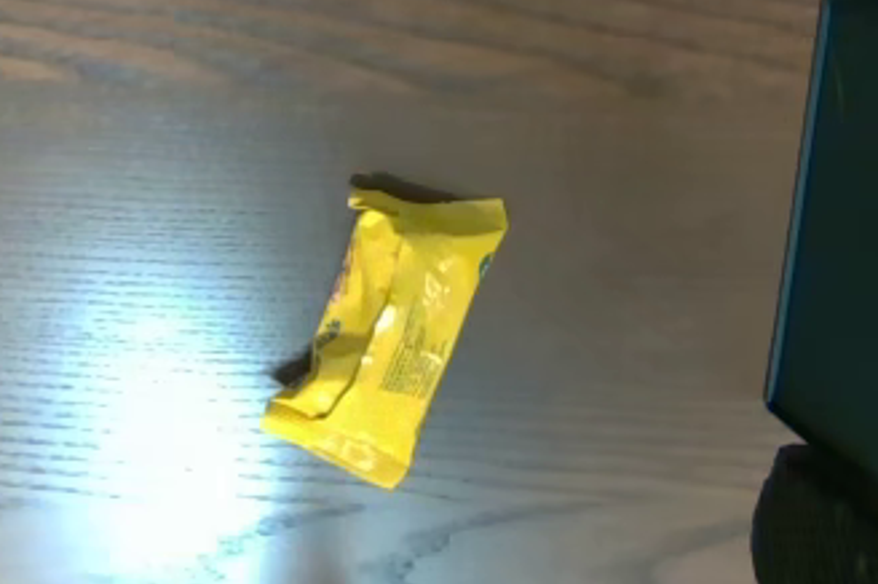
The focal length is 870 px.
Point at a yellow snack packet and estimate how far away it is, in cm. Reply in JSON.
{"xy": [349, 413], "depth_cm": 33.9}
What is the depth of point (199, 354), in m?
0.36
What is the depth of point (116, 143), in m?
0.34
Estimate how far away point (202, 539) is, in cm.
37.8
